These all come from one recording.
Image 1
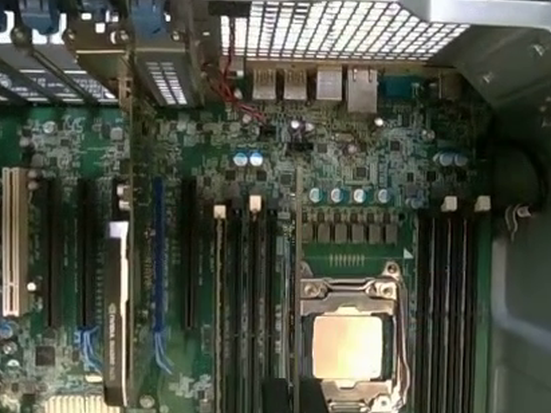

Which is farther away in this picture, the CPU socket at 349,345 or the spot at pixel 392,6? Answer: The CPU socket at 349,345
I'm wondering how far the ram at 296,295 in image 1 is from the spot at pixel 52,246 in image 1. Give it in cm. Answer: About 14.7 centimetres
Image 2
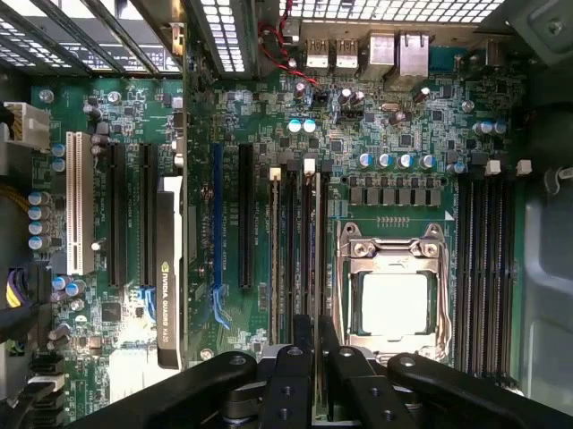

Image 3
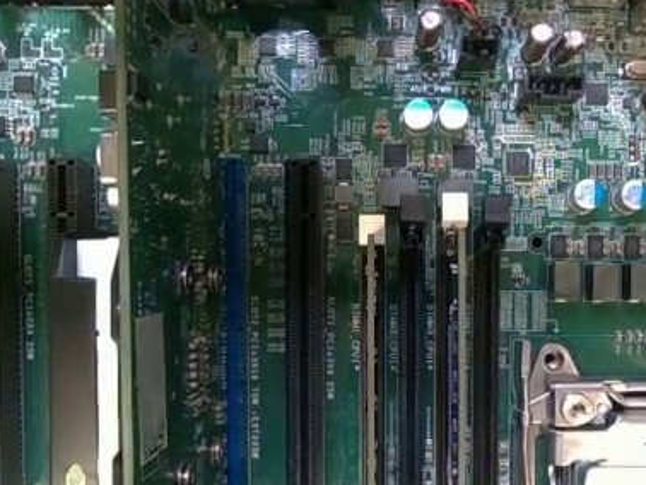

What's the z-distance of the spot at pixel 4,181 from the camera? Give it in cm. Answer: About 18.8 centimetres
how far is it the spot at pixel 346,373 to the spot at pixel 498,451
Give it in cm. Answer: About 4.7 centimetres
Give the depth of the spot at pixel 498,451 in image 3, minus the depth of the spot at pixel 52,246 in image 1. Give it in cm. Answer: -12.7 centimetres
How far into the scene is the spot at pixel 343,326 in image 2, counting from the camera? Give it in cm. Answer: About 22.8 centimetres
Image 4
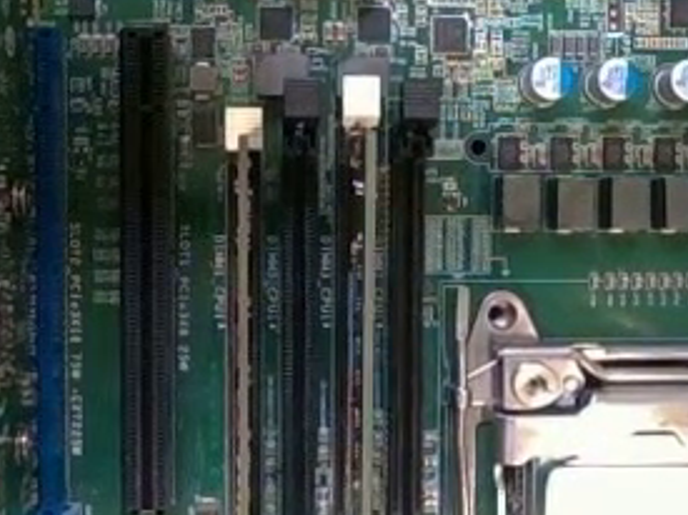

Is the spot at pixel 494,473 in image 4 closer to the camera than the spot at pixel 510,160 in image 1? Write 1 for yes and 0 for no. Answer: 1
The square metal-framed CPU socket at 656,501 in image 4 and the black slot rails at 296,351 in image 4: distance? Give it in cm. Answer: About 7.4 centimetres
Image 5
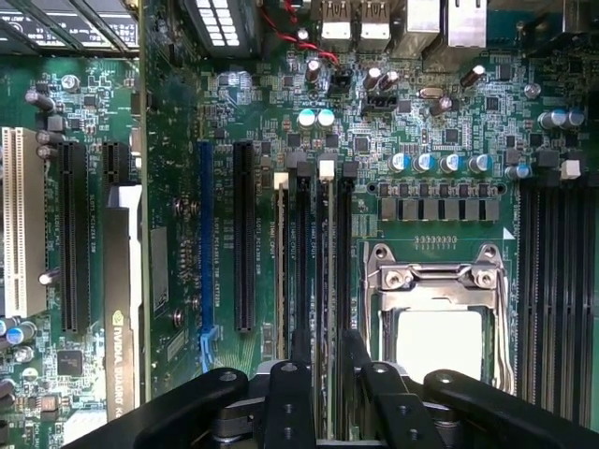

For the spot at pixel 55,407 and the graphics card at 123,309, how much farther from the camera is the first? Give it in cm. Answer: About 6.8 centimetres
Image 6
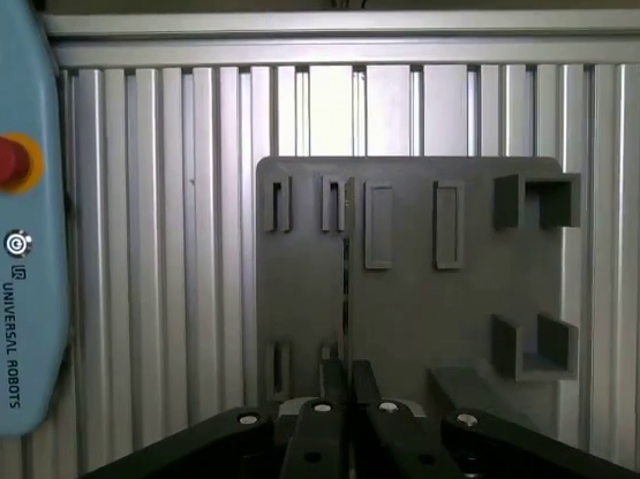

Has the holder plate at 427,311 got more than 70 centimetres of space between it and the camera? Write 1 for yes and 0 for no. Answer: 0
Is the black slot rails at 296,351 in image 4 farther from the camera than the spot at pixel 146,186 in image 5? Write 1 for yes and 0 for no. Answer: 1
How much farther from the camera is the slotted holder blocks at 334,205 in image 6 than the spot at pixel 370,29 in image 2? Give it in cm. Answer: 9.5 centimetres
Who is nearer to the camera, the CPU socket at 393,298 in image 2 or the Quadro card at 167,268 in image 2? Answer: The Quadro card
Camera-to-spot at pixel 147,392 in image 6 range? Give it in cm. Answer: About 31.7 centimetres
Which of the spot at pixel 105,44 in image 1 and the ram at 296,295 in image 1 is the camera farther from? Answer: The ram at 296,295 in image 1
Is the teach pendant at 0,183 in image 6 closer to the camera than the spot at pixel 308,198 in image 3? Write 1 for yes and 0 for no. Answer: 0
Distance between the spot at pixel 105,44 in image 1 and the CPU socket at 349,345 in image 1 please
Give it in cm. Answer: About 21.4 centimetres
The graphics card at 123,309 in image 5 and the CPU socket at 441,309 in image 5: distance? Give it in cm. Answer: About 14.2 centimetres
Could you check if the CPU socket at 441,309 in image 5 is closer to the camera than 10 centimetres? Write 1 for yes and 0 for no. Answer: 0
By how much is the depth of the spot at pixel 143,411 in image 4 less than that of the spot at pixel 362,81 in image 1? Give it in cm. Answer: 11.3 centimetres
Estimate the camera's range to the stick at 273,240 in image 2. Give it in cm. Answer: About 21.2 centimetres
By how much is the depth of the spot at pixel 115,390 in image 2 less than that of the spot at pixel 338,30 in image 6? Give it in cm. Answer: 8.8 centimetres
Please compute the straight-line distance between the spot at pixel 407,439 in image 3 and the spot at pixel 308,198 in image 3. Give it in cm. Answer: About 6.9 centimetres
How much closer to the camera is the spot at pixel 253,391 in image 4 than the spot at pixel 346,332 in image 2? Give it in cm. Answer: 4.3 centimetres
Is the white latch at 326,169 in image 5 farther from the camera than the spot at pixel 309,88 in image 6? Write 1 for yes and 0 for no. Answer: 0
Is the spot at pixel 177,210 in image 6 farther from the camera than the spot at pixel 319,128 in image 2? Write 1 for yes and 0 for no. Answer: 1
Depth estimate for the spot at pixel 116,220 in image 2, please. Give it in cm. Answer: About 21.5 centimetres
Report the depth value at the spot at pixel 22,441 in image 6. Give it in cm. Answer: About 31.7 centimetres
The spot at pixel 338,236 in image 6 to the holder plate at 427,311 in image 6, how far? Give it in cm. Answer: About 7.9 centimetres
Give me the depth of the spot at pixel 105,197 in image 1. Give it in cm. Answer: About 31.3 centimetres
